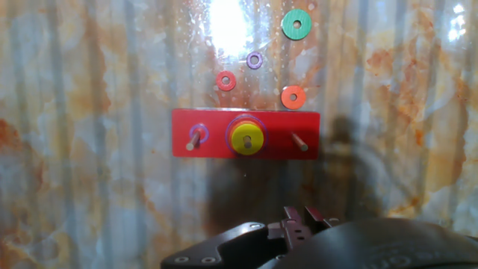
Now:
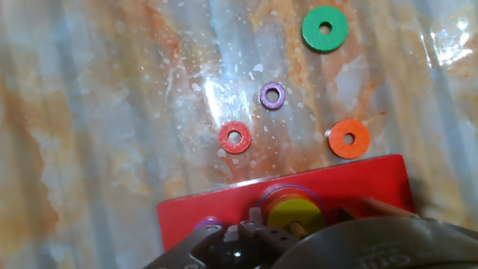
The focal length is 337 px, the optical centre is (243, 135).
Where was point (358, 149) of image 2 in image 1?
[297, 104]
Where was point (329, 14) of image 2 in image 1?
[302, 15]
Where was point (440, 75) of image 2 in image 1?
[360, 71]
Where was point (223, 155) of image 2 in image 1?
[217, 89]
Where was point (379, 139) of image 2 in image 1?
[311, 101]
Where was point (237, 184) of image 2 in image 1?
[221, 109]
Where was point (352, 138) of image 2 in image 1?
[295, 97]
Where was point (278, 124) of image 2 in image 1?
[254, 78]
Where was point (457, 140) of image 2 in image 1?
[357, 112]
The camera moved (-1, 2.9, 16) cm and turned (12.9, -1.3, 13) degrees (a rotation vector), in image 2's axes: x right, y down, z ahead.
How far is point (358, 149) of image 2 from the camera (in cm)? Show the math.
Same point in image 1: (297, 104)
Lens distortion: small
Corrected for the turn = (297, 104) rotated by (-12.9, 1.3, -13) degrees = (305, 167)
Shift in x = 305 - 358 = -53 px
Pixels from centre = 305 - 243 = 62 px
Depth = (focal length * move right - pixels from centre * move ahead) / shift = (337 * (-1) - 62 * 16) / (-53) = (-337 - 992) / (-53) = -1329 / (-53) = 25.1 cm
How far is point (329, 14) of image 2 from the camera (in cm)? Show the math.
Same point in image 1: (302, 15)
Lens distortion: small
Corrected for the turn = (302, 15) rotated by (-12.9, 1.3, -13) degrees = (288, 84)
Shift in y = 84 - 14 = 70 px
Pixels from centre = 84 - 135 = -51 px
Depth = (focal length * move down - pixels from centre * move ahead) / shift = (337 * 2.9 - (-51) * 16) / 70 = (977.3 - (-816)) / 70 = 1793.3 / 70 = 25.6 cm
